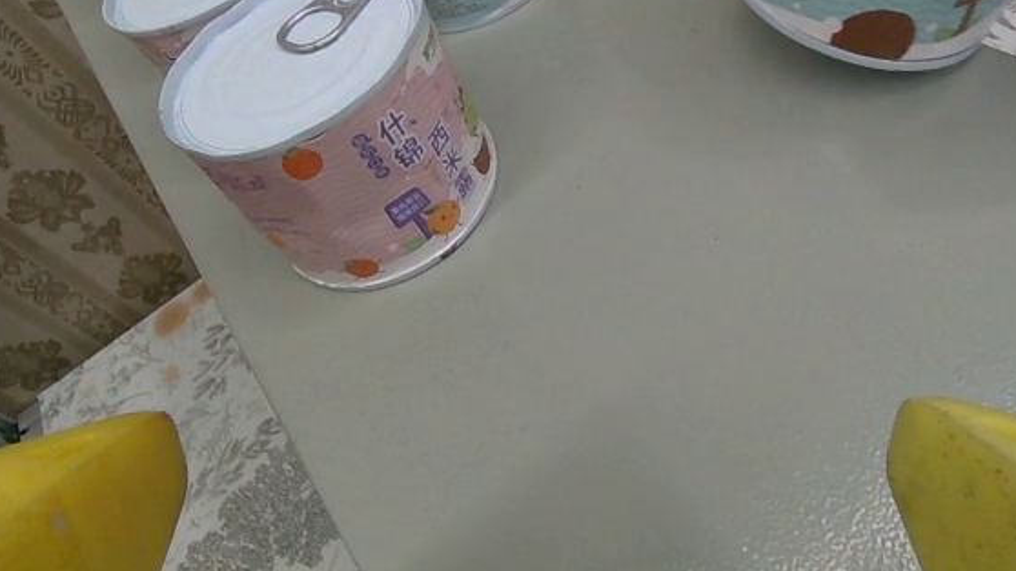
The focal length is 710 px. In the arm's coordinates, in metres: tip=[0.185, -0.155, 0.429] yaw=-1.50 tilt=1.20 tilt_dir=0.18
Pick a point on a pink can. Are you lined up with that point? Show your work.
Pink can: pixel (343, 135)
Going straight down, the gripper lands at: (627, 565)
Gap right in the picture ≈ -0.048 m
Gap up in the picture ≈ 0.082 m
Picture right, in the arm's axes = (cos(yaw), sin(yaw)) = (cos(-1.50), sin(-1.50)) = (0.071, -0.997)
Picture up, in the arm's axes = (-sin(yaw), cos(yaw)) = (0.997, 0.071)
Move = gap right × picture right + gap up × picture up = -0.048 × (0.071, -0.997) + 0.082 × (0.997, 0.071) = (0.078, 0.054) m
New position = tip + move = (0.185, -0.155) + (0.078, 0.054) = (0.263, -0.101) m
Distance to move = √(0.078² + 0.054²) = 0.095 m
Lined up (within 0.02 m)? 0.095 ≥ 0.02, so no
